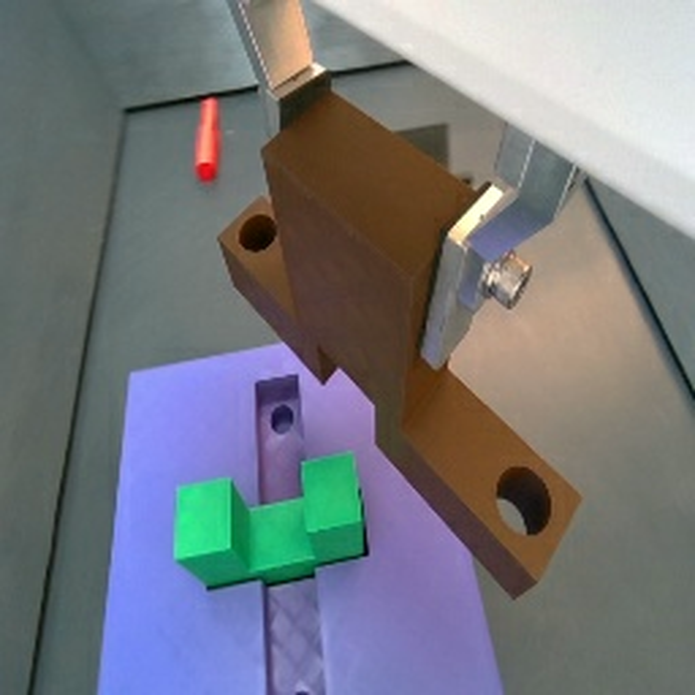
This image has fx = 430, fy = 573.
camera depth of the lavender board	10.0 in.
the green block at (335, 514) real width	1.2 in.
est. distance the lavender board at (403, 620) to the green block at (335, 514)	2.9 in.
